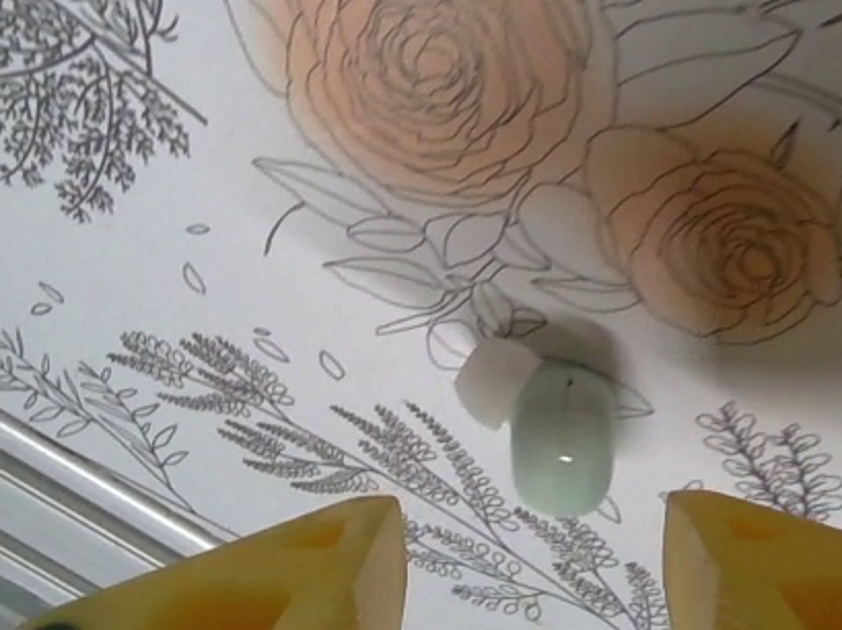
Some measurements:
Prompt: What's the vertical misalignment between the gripper heading and the pale teal earbud at (556, 404), seen in the wrist cam?
Response: 8 mm up.

Prompt: Checking: how far is the pale teal earbud at (556, 404) from my camera right now?
A) 61 mm
B) 290 mm
C) 172 mm
D) 102 mm
Response: D) 102 mm

